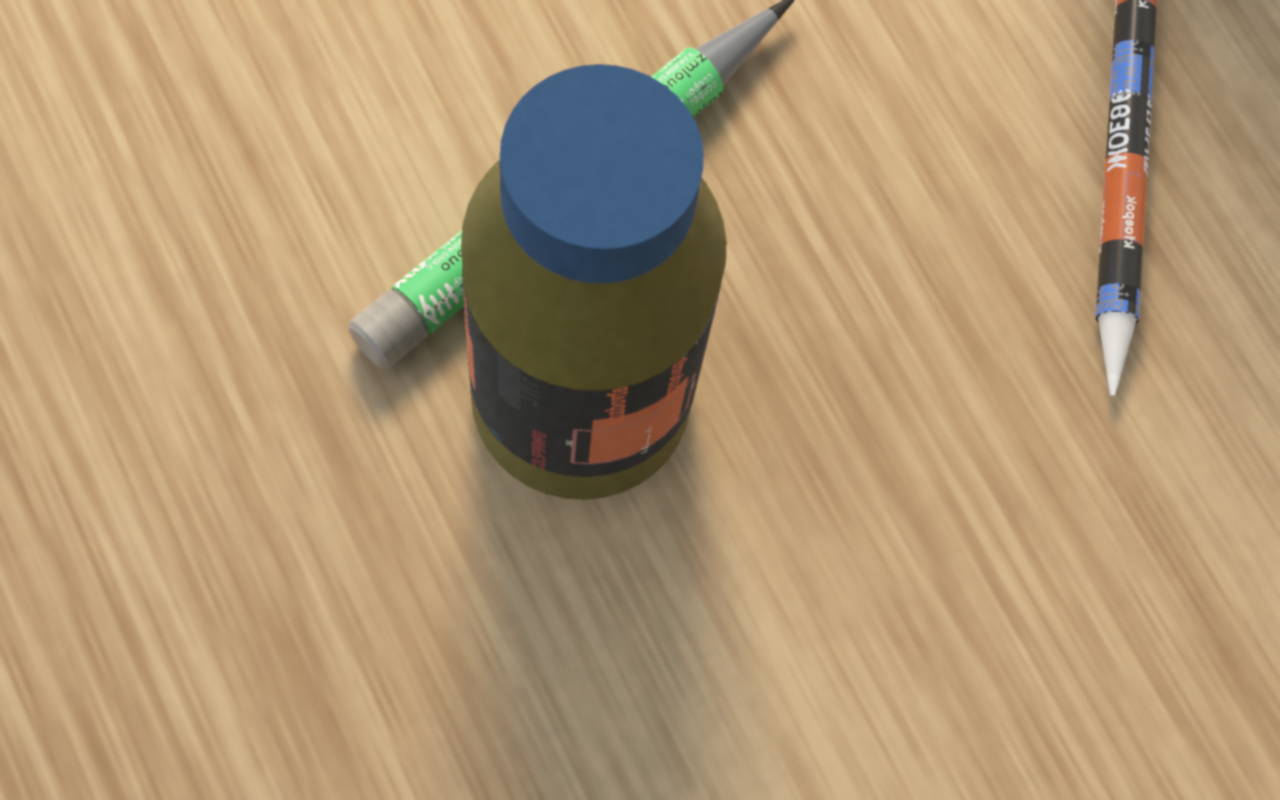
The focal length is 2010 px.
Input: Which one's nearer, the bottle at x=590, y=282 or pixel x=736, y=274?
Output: The bottle at x=590, y=282.
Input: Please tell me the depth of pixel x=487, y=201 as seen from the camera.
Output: 315 mm.
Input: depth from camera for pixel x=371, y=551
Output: 380 mm.
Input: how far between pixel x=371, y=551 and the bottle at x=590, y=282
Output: 101 mm.
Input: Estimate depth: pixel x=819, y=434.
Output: 393 mm.
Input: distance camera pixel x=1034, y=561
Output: 387 mm.
